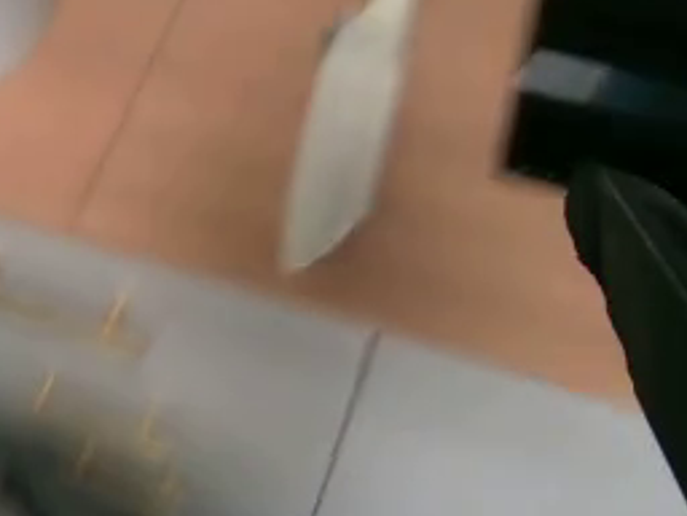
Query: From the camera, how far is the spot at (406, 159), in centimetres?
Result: around 41.3 centimeters
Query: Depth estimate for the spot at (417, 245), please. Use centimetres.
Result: around 39.7 centimeters
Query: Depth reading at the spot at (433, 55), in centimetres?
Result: around 43.9 centimeters
